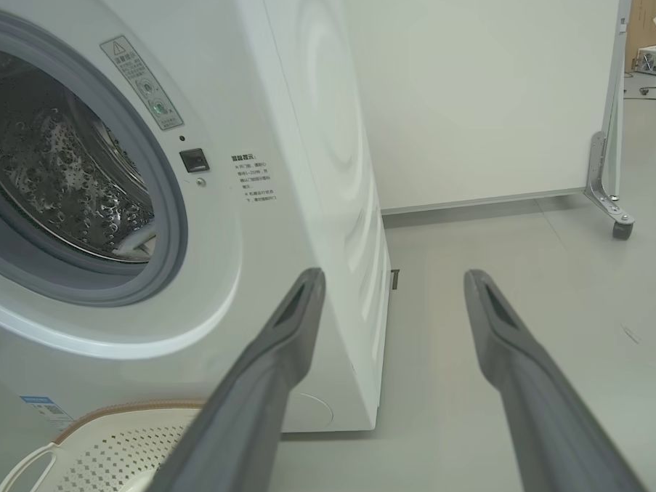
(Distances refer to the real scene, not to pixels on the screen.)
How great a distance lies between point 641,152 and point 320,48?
133.1 centimetres

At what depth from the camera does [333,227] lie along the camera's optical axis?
42.8 centimetres

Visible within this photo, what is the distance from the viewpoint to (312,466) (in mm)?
535

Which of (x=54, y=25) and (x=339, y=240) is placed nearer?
(x=54, y=25)

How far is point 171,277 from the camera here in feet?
1.42

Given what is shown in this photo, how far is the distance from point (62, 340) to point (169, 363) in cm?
15.2

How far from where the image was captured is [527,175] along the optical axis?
34.89 inches

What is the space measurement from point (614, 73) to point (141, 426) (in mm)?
1165

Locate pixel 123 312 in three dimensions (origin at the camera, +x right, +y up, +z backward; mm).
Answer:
(-253, -83, -482)

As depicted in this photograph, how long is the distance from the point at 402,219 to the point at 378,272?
47.7 centimetres

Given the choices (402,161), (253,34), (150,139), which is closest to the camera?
(253,34)

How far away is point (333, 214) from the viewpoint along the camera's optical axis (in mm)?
433

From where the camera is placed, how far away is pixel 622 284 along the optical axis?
2.164ft

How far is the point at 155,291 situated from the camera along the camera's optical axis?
0.45 meters

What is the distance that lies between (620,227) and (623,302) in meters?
0.25

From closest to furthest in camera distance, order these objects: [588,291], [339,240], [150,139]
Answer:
[150,139] < [339,240] < [588,291]

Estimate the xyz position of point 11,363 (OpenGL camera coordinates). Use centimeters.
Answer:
(-45.3, -16.8, -56.0)

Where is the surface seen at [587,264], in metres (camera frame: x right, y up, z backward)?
(0.583, -0.043, -0.734)

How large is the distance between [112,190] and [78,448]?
433mm

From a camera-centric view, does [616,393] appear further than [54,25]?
Yes

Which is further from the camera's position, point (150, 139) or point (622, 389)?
point (622, 389)

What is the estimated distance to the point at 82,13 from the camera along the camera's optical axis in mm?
286

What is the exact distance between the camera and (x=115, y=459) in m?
0.56
